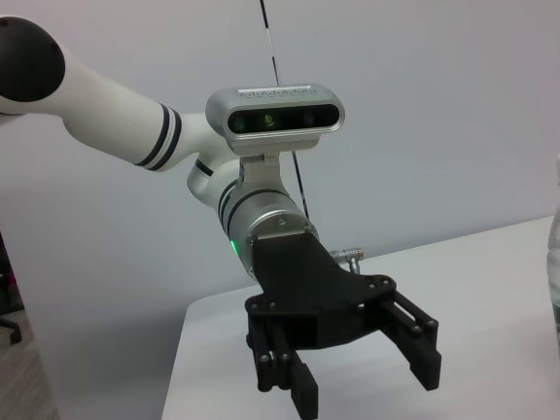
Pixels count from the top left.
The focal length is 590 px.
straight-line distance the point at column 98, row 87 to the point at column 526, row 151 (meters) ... 0.621
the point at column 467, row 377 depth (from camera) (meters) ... 0.480
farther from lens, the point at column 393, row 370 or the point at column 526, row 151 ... point at column 526, row 151
